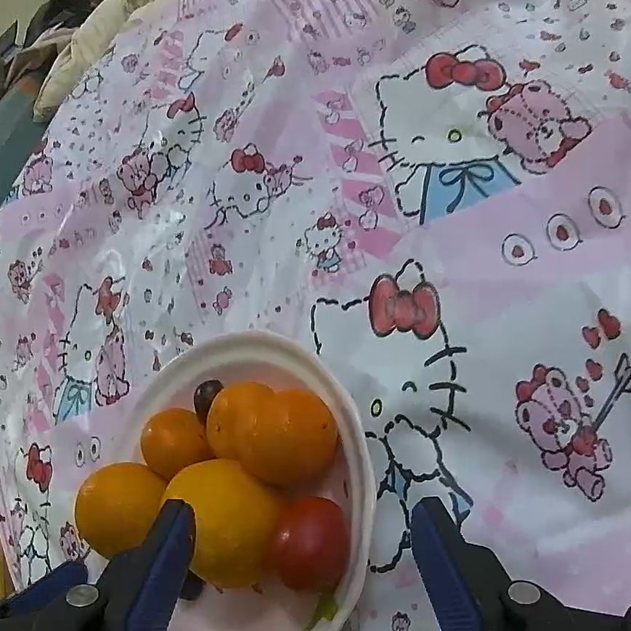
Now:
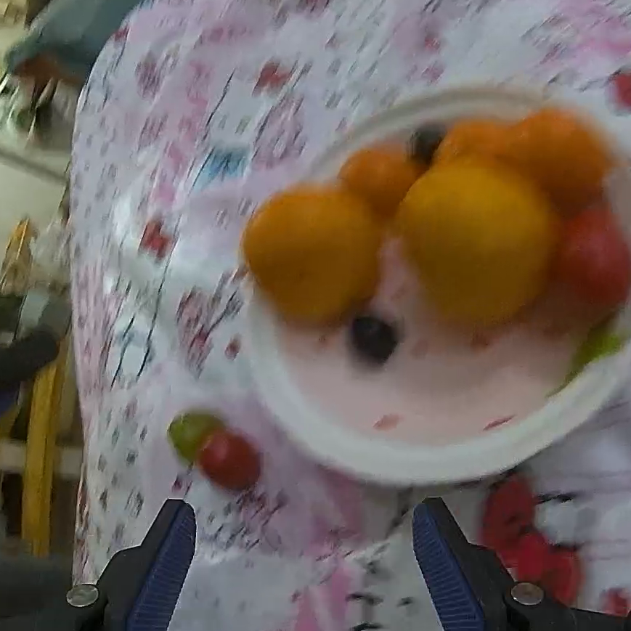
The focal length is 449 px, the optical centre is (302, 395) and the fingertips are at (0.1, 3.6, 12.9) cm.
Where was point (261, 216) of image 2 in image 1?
[82, 493]
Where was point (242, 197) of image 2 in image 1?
[89, 437]
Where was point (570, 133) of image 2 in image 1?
[285, 424]
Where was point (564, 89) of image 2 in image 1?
[330, 310]
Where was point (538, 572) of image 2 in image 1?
out of view
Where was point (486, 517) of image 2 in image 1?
out of view
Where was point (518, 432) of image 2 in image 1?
out of view
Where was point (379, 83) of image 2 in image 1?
[178, 319]
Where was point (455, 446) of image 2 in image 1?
out of view
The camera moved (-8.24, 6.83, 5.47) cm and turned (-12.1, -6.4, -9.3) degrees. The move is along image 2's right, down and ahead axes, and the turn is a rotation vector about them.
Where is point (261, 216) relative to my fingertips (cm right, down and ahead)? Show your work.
In image 1: (82, 493)
Lens distortion: too large to triangulate
Estimated depth ~ 19.1 cm
Right of the camera ~ -1.9 cm
Down from the camera ~ -8.1 cm
From the fingertips = (right, down, depth) - fingertips = (-1.9, -8.1, 19.1) - (0.1, 3.6, 12.9) = (-2.0, -11.7, 6.2) cm
Between the fingers? no
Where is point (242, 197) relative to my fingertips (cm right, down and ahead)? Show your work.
In image 1: (89, 437)
Lens distortion: too large to triangulate
Estimated depth ~ 27.0 cm
Right of the camera ~ -3.9 cm
Down from the camera ~ -12.8 cm
From the fingertips = (right, down, depth) - fingertips = (-3.9, -12.8, 27.0) - (0.1, 3.6, 12.9) = (-4.0, -16.4, 14.1) cm
Between the fingers? no
